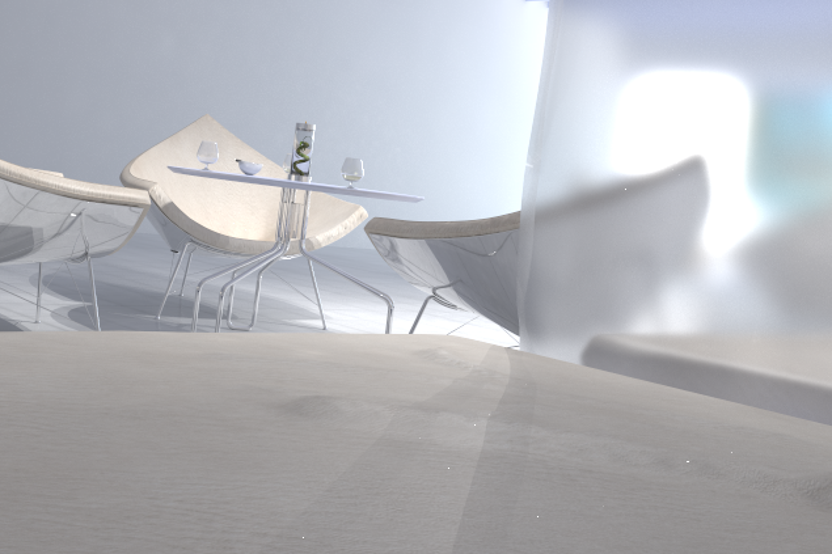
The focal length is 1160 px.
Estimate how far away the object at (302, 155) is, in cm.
367.7
